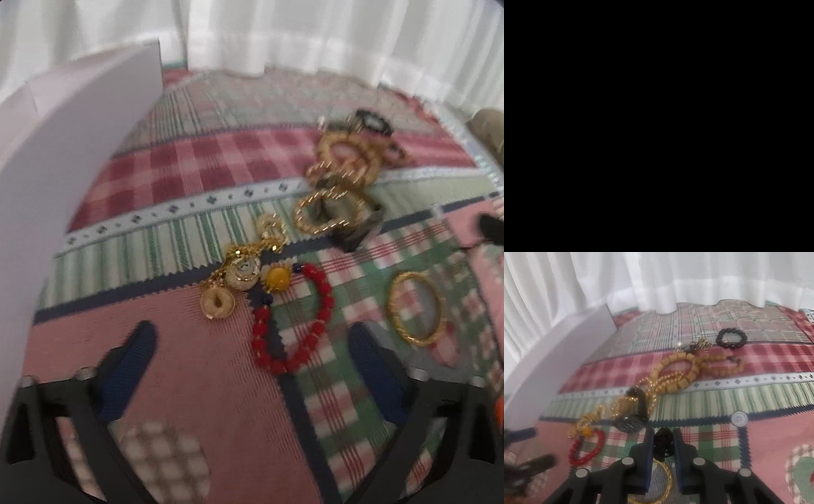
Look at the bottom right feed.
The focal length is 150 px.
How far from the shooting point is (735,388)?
8.07 inches

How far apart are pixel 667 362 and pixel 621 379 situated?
94 mm

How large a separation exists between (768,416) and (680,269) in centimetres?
45.9

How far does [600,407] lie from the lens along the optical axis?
0.833ft

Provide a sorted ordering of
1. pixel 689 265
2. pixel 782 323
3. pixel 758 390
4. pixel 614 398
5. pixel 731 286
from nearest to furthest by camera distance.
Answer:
pixel 758 390, pixel 614 398, pixel 782 323, pixel 689 265, pixel 731 286

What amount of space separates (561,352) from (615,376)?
16.8 centimetres

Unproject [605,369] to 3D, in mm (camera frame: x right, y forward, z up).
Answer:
(-121, 327, 21)

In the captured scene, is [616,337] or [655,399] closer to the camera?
[655,399]

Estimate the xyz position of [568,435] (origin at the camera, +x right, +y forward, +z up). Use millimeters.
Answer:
(-170, 229, -102)

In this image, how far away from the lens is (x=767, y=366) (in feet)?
0.699

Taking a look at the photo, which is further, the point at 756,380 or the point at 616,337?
the point at 616,337

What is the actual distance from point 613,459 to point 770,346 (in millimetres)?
351

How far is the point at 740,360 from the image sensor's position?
9.29 inches

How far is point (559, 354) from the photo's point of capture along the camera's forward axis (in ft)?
1.029

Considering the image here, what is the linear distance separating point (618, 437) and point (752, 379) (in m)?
0.224

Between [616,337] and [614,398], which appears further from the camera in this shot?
[616,337]

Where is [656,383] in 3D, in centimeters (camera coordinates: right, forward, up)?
(-0.3, 24.1, -0.9)

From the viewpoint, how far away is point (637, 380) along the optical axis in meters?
0.273

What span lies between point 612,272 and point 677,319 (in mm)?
337

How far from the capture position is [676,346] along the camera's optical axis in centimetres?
31.0

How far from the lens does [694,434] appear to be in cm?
17.8

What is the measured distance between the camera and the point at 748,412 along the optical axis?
17.4 centimetres

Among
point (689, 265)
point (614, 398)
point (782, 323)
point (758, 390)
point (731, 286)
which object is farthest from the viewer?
point (731, 286)
